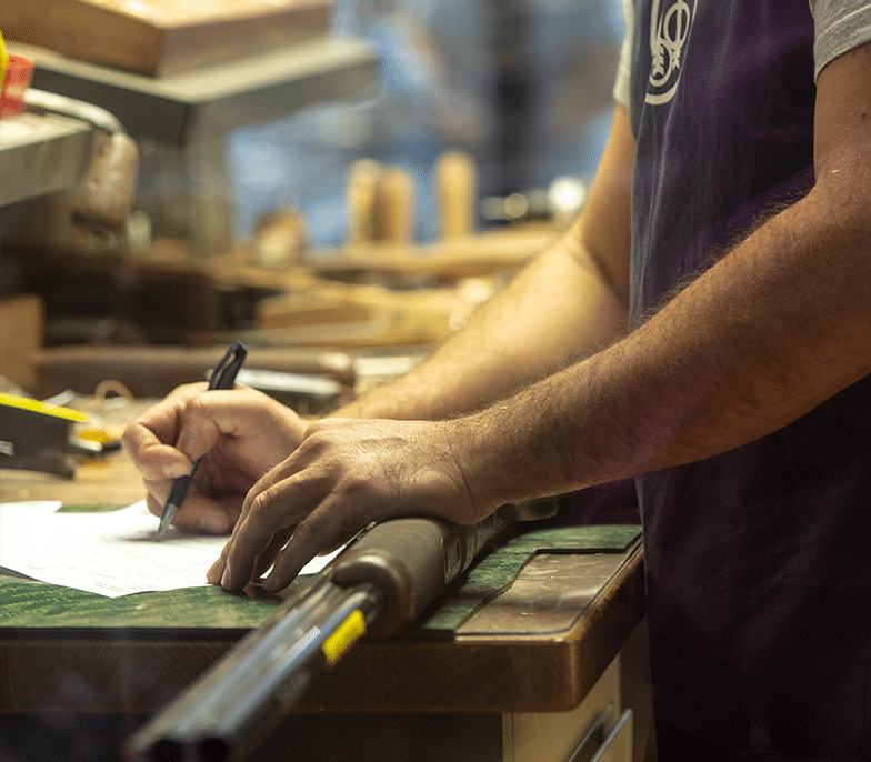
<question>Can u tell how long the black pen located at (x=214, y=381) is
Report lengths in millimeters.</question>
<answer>145 millimeters</answer>
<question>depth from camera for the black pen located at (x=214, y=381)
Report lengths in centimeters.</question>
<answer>101.0 centimeters</answer>
